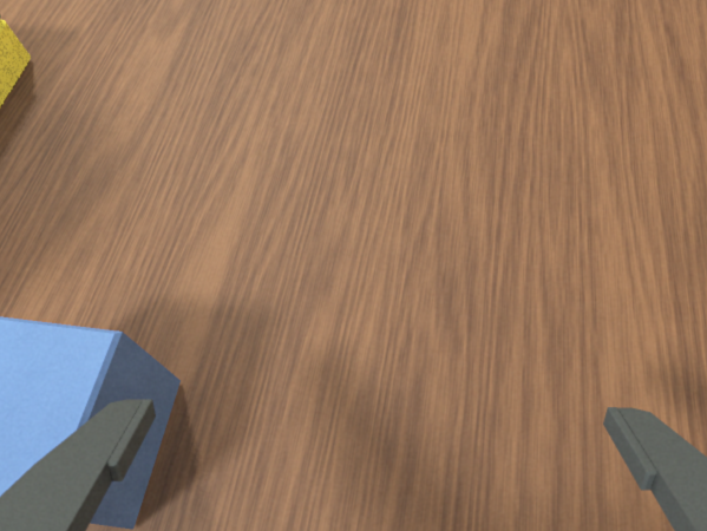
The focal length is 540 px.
Which is at a greater distance from the camera, the spot at <682, 17> or the block at <63, 394>? Use a full sentence.
Out of the spot at <682, 17> and the block at <63, 394>, the one further from the camera is the spot at <682, 17>.
Tell me whether the spot at <586, 273> is closer to the camera than the spot at <380, 117>. Return a boolean.
true
Compared to the spot at <171, 452>, how much farther from the lens is the spot at <433, 59>, in mm? Use a full sentence.
Relative to the camera, the spot at <433, 59> is deeper than the spot at <171, 452> by 62 mm.
Determine whether the spot at <17, 286> is located at a distance greater than 200 mm from the camera. Return a boolean.
false
From the camera, how far is the spot at <458, 349>, in mm? Use a full sentence.
The range from the camera to the spot at <458, 349> is 143 mm.
what's the real distance the block at <63, 394> to the spot at <586, 273>
Measure in mm. Use a full sentence.
Between the block at <63, 394> and the spot at <586, 273>, the distance is 133 mm.
